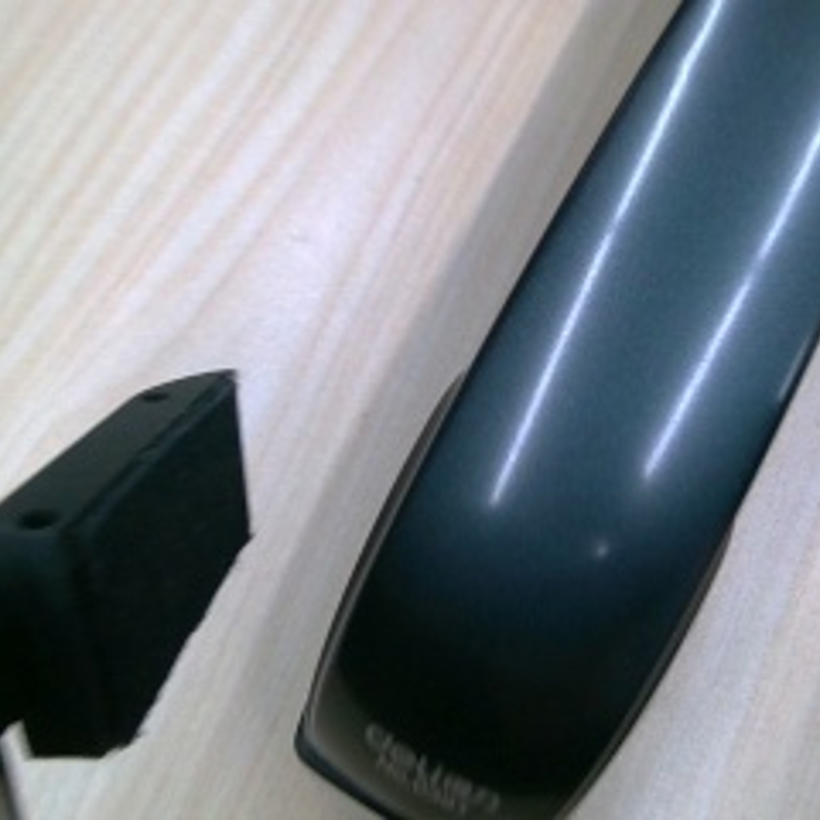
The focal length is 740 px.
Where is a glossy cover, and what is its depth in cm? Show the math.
Pixel: (548, 534)
Opposite edges: (501, 323), (760, 453)
Span in the image = sqrt((760 - 501)^2 + (453 - 323)^2) = 290 px
Real span ≈ 3.9 cm
Distance = focal length * real span / span in the image = 740 * 3.9 / 290 = 10.0 cm
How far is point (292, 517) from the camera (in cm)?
15.8
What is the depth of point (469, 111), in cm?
18.8
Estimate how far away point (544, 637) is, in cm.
9.6
